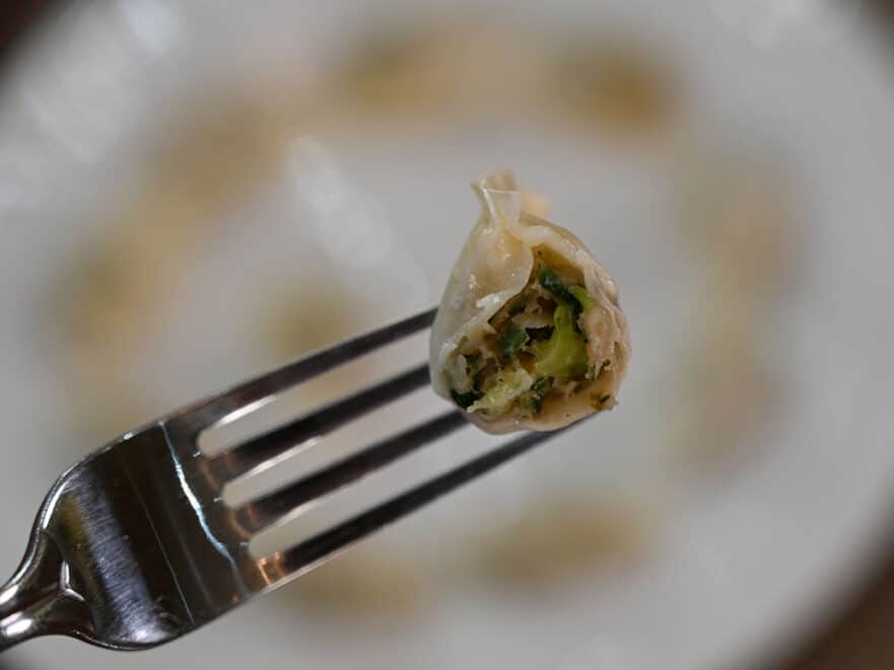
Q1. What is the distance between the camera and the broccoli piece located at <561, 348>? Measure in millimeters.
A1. about 168 mm

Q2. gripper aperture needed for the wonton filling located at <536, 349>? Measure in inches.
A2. about 0.7 in

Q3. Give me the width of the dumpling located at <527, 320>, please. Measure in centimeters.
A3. about 2.5 cm

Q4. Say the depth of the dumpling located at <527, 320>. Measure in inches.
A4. about 6.7 in

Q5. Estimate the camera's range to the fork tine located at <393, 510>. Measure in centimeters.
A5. about 18.5 cm

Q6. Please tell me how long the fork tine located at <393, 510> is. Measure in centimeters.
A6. about 4.8 cm

